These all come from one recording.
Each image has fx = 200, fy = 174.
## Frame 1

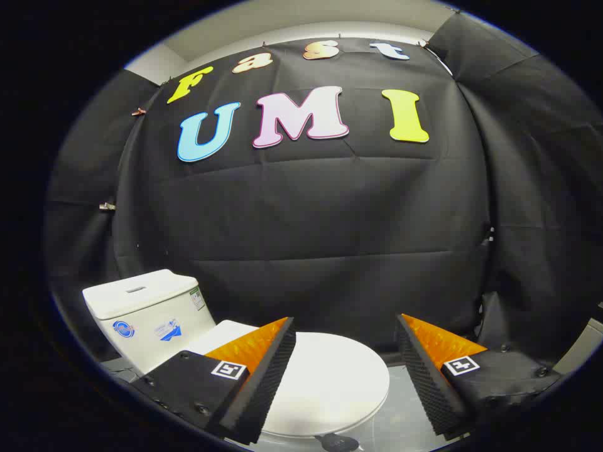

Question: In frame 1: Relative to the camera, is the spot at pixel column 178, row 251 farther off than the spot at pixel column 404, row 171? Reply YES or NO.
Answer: YES.

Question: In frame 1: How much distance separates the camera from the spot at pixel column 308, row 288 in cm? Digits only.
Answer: 75.7

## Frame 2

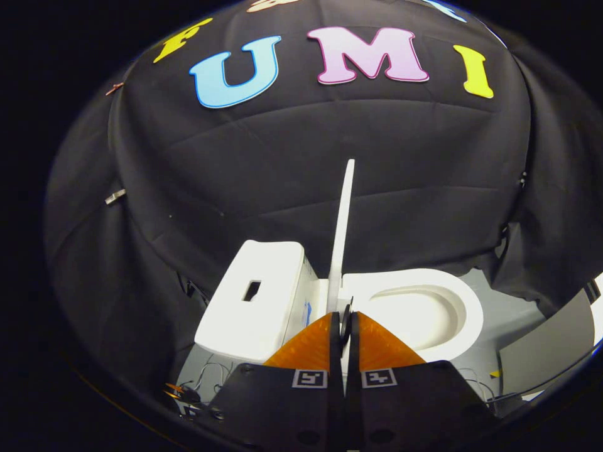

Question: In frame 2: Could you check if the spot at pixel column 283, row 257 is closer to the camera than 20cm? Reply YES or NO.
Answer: NO.

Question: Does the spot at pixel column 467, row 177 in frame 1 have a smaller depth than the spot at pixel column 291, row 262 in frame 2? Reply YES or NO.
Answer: NO.

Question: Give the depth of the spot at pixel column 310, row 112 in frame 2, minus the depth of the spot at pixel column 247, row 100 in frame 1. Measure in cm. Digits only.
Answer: -20.3

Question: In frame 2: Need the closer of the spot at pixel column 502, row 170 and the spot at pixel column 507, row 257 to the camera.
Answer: spot at pixel column 502, row 170

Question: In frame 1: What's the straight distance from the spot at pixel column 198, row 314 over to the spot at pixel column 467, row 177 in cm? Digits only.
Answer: 113.6

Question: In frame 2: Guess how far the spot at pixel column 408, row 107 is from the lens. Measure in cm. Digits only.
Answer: 47.9

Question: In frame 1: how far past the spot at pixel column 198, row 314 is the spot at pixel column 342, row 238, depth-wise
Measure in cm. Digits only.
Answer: 24.2

